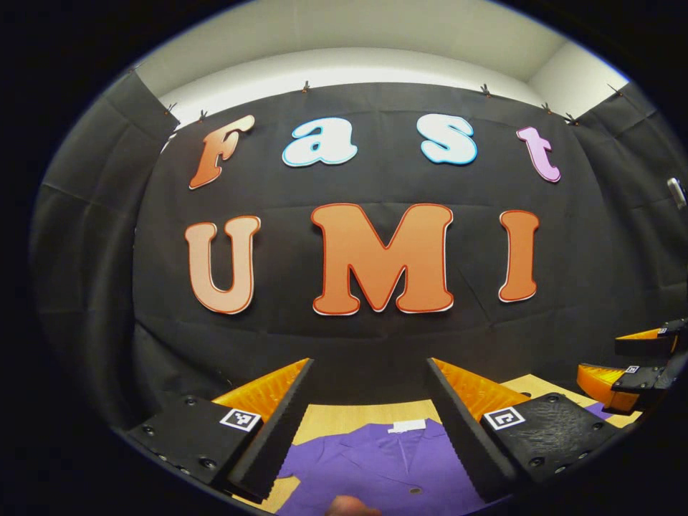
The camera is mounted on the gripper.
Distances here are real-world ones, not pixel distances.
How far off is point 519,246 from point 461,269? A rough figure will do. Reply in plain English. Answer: Approximately 217 millimetres.
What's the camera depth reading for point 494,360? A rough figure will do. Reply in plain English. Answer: I'd estimate 589 millimetres.
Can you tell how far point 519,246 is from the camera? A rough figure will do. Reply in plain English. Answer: It's roughly 543 millimetres from the lens.
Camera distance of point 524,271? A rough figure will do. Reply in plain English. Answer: 540 millimetres from the camera.
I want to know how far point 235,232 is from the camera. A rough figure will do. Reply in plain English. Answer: 644 millimetres from the camera.
